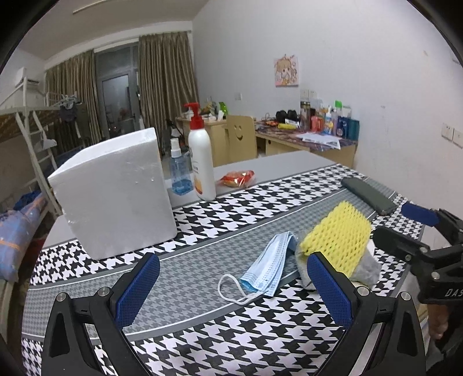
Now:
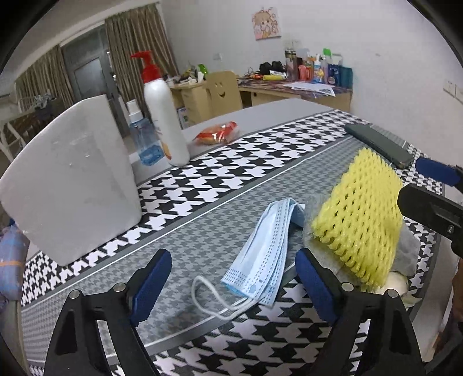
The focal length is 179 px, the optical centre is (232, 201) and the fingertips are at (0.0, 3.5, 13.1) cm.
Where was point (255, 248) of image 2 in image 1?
[264, 261]
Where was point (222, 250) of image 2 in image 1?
[240, 262]
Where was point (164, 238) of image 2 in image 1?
[196, 251]
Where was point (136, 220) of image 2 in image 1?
[172, 235]
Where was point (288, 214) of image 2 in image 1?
[287, 241]
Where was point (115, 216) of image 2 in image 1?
[153, 229]
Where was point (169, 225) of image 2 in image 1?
[200, 243]
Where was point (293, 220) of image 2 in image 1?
[289, 246]
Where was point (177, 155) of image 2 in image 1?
[207, 192]
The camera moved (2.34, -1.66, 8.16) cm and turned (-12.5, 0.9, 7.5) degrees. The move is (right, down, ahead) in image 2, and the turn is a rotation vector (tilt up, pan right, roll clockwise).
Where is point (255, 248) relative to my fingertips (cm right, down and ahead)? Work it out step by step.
Same point in image 1: (264, 261)
Lens distortion: too large to triangulate
Depth ~ 13.7 cm
Right of the camera = (x - centre x) * depth / focal length = (255 - 232) * 13.7 / 179 = 1.8 cm
Down from the camera = (y - centre y) * depth / focal length = (248 - 201) * 13.7 / 179 = 3.6 cm
Offset = (right, down, depth) - fingertips = (1.8, 3.6, 13.7) - (0.0, 3.5, 13.1) = (1.8, 0.1, 0.6) cm
Between the fingers? maybe
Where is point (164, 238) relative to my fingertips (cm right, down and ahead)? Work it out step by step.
Same point in image 1: (196, 251)
Lens distortion: too large to triangulate
Depth ~ 18.2 cm
Right of the camera ~ -7.5 cm
Down from the camera ~ 4.1 cm
Offset = (right, down, depth) - fingertips = (-7.5, 4.1, 18.2) - (0.0, 3.5, 13.1) = (-7.5, 0.6, 5.1) cm
Between the fingers? no
